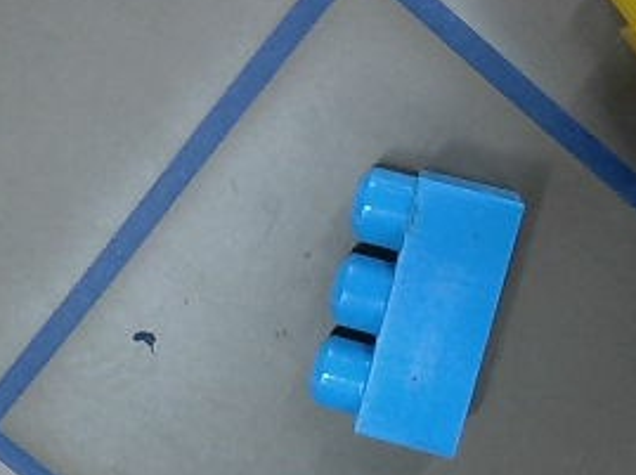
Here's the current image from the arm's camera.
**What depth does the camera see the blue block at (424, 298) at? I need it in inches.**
~15.0 in

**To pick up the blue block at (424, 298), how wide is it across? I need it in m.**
~0.056 m

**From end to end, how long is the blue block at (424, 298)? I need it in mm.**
~96 mm

